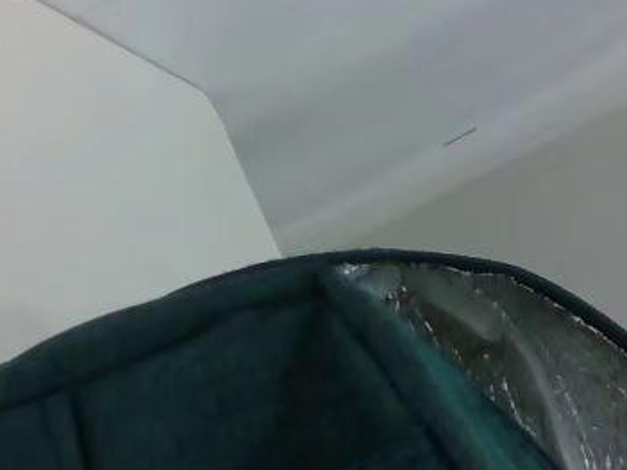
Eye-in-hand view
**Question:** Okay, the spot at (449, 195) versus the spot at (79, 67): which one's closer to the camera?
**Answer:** the spot at (79, 67)

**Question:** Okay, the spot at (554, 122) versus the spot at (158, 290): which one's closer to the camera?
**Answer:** the spot at (158, 290)

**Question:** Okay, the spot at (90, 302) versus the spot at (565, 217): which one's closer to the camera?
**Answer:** the spot at (90, 302)

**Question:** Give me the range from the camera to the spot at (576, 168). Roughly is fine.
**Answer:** ~1.5 m

